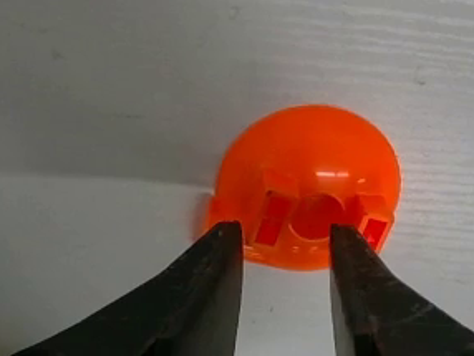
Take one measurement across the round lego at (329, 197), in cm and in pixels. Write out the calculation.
True span ≈ 4.4 cm
Edges: (222, 157), (393, 221)
Apparent span = √((393 − 222)² + (221 − 157)²) = 183 px
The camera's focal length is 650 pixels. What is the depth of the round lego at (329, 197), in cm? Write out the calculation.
Distance = focal length × true span / apparent span = 650 × 4.4 / 183 = 15.6 cm
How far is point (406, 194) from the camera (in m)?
0.171
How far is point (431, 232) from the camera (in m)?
0.178
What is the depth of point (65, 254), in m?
0.165
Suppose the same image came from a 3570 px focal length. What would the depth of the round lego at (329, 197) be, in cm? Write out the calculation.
Distance = focal length × true span / apparent span = 3570 × 4.4 / 183 = 85.8 cm
